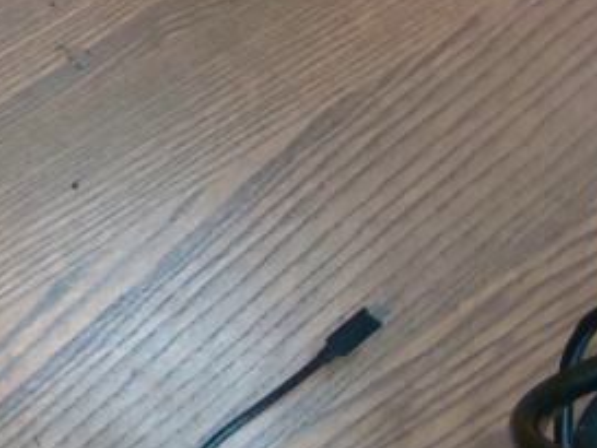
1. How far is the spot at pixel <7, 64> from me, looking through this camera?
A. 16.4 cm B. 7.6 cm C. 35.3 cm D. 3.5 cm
C.
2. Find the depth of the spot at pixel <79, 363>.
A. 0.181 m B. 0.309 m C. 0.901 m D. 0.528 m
B.
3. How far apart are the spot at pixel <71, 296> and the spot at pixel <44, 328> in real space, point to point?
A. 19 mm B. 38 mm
A.
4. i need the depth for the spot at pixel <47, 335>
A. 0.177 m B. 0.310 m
B.
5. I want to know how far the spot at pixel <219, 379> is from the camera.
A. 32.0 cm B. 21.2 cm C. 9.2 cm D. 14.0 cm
A.
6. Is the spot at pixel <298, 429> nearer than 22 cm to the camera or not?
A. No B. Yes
A.
